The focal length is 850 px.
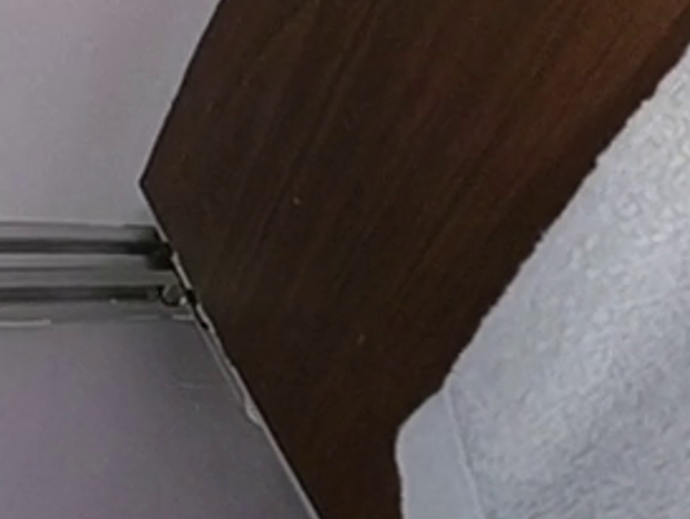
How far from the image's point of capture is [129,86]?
327 millimetres

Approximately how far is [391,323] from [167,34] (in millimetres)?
159

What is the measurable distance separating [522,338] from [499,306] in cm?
1.3

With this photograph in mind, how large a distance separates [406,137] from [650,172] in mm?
79

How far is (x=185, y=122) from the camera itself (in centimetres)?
32.3

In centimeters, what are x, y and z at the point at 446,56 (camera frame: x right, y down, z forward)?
(2.6, -5.4, 22.0)

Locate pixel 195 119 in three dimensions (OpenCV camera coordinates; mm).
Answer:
(-57, -54, 317)

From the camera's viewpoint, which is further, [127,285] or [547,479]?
[127,285]

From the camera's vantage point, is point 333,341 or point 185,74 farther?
point 185,74

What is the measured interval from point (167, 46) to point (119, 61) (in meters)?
0.019

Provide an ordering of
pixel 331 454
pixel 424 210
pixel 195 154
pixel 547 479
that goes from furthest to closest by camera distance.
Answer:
pixel 195 154 → pixel 331 454 → pixel 424 210 → pixel 547 479

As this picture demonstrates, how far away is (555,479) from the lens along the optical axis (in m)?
0.175

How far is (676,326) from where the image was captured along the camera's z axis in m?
0.161

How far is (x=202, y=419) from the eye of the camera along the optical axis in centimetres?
35.2

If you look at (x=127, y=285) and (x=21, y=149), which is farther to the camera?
(x=127, y=285)

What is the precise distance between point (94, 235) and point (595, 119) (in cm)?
25.1

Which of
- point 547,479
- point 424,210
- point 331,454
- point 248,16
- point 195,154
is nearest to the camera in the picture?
point 547,479

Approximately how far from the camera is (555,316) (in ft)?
0.600

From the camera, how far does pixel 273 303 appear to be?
27.3cm

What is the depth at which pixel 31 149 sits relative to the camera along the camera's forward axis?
0.325 m

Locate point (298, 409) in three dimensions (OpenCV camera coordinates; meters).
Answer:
(-0.015, 0.047, 0.262)

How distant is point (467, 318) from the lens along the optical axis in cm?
21.1

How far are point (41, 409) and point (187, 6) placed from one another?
0.164 metres
